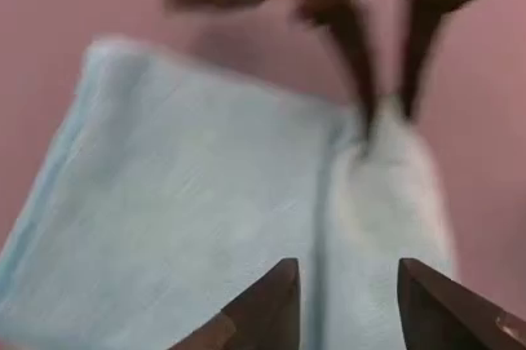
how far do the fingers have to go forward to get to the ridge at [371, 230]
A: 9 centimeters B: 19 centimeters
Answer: A: 9 centimeters
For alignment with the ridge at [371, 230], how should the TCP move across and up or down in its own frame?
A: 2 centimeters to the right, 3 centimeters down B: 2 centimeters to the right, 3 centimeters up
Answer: A: 2 centimeters to the right, 3 centimeters down
